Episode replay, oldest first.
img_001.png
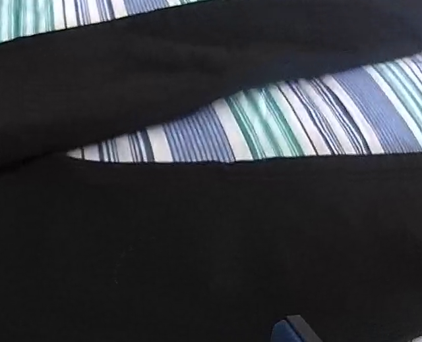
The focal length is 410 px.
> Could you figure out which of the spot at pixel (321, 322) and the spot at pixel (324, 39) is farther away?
the spot at pixel (324, 39)
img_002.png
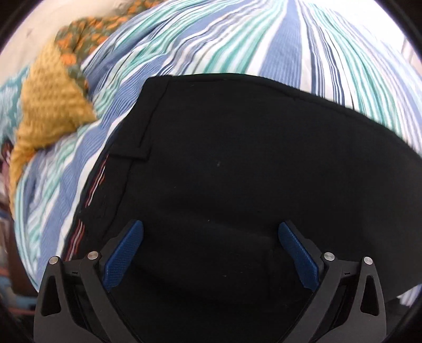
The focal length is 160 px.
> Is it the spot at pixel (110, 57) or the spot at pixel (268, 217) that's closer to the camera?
the spot at pixel (268, 217)
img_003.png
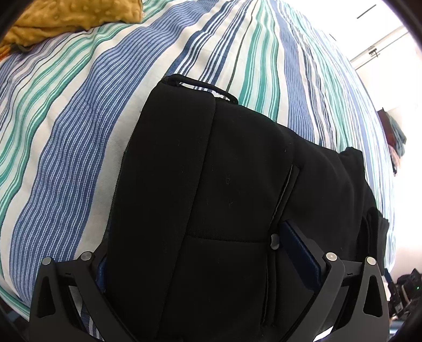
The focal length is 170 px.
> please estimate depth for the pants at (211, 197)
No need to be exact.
about 8 cm
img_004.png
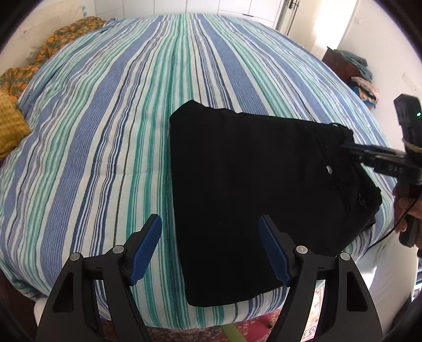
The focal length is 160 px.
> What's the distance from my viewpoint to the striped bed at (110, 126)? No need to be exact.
about 22 cm
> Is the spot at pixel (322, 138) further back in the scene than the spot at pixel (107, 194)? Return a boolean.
true
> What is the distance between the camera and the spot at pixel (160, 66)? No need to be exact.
about 32 cm
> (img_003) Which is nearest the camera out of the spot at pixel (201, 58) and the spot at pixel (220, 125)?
the spot at pixel (220, 125)
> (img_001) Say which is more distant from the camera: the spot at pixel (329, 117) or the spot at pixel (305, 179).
the spot at pixel (329, 117)
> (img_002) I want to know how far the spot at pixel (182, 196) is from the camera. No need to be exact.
about 11 cm
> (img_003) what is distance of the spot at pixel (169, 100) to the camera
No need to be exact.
about 8 cm
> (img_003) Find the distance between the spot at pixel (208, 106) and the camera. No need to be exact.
about 8 cm
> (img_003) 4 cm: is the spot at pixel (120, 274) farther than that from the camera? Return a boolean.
true
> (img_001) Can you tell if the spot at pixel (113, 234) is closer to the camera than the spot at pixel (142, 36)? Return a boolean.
true
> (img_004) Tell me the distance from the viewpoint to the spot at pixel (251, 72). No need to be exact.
about 34 cm
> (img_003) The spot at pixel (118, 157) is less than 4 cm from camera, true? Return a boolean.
false
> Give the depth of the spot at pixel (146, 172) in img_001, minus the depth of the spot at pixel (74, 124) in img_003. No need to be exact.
23 cm
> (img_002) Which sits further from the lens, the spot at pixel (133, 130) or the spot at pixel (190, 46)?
the spot at pixel (190, 46)
